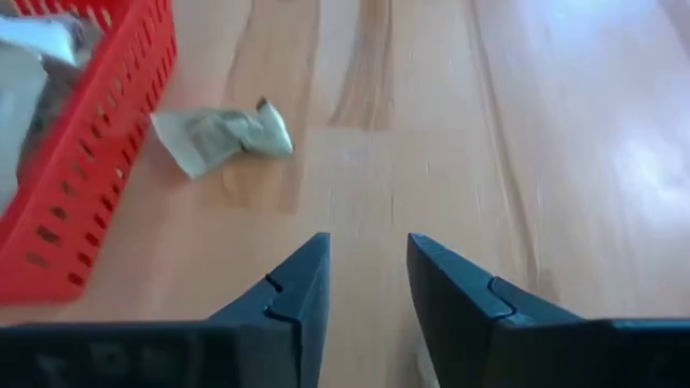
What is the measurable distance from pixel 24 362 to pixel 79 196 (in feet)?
0.33

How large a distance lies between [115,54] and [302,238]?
0.10 m

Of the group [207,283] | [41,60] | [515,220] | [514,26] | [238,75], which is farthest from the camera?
[514,26]

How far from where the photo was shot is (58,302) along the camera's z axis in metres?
0.12

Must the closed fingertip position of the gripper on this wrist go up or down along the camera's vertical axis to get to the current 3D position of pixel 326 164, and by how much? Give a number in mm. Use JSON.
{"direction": "up", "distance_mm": 32}

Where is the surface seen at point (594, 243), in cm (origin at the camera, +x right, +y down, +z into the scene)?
(11.4, 2.3, 15.7)

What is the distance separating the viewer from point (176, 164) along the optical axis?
15.5cm

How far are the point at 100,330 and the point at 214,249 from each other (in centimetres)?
10.9

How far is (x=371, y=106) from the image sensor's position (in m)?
0.18

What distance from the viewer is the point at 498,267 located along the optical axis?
0.15 meters

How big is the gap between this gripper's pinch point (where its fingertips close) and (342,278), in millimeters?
35

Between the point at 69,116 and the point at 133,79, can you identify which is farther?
the point at 133,79

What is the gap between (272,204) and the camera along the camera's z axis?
151 millimetres

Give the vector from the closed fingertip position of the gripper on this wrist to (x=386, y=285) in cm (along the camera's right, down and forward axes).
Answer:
(0.7, 1.8, 3.0)

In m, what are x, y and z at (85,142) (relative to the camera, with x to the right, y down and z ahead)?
(-0.085, -0.017, 0.115)

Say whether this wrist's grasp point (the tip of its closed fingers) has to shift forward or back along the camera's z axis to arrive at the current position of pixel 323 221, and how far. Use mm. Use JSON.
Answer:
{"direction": "forward", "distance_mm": 41}

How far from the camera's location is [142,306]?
5.00 inches

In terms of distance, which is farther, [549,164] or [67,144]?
[549,164]

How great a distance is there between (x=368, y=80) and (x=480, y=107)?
6.2 cm

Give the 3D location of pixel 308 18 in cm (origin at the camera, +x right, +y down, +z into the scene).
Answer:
(-2.0, -10.3, 20.8)

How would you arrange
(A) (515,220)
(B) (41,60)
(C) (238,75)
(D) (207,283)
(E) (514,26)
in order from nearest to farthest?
(B) (41,60) < (D) (207,283) < (A) (515,220) < (C) (238,75) < (E) (514,26)

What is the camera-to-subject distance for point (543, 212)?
0.533 ft

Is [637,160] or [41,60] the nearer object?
[41,60]

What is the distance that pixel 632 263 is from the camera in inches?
6.09

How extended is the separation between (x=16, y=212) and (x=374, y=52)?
173 mm

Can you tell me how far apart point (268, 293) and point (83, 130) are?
0.09 meters

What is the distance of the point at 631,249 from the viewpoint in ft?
0.52
